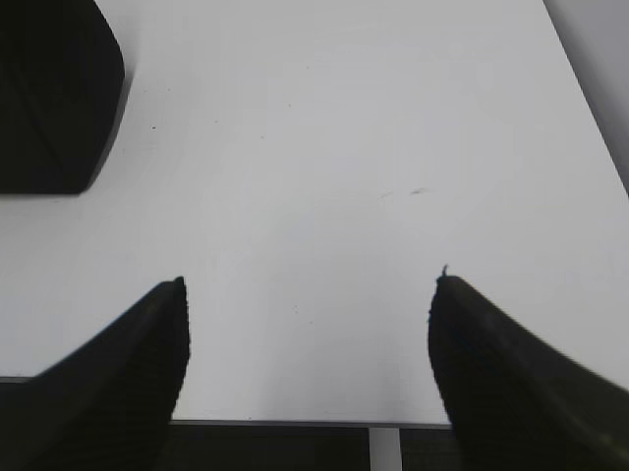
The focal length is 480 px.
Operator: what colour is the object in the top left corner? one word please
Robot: black
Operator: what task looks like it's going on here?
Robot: it's hard to tell, since the gripper is just open over a mostly bare white surface with no clear task underway.
Operator: Under 56 centimetres from the camera, pixel (149, 162)?
Robot: Yes.
Operator: Camera-to-spot near (48, 98) range?
Robot: 33.8 centimetres.
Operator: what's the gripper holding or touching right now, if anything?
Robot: nothing that i can see
